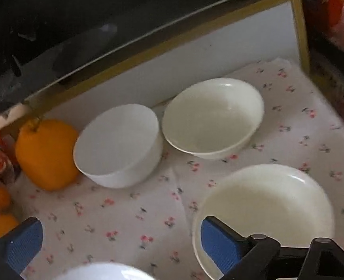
[request] Who's closer to the camera, the spot at column 310, row 200 or the white bowl at column 119, row 146?
[reply] spot at column 310, row 200
[request] Please tell me the depth of the large cream bowl at column 265, row 209 as seen from the camera. (in cm) Roughly is fine. Just the number.
[reply] 26
[request] Does the gap between the lens and the spot at column 241, row 201 exceed 60 cm? True or false?
[reply] false
[request] The spot at column 300, row 186 — depth? (in cm) Roughly is fine. Just the number.
[reply] 23
[request] So how far away from us is the spot at column 171, row 221 in this picture? (in cm) Roughly is fine. Just the number.
[reply] 30
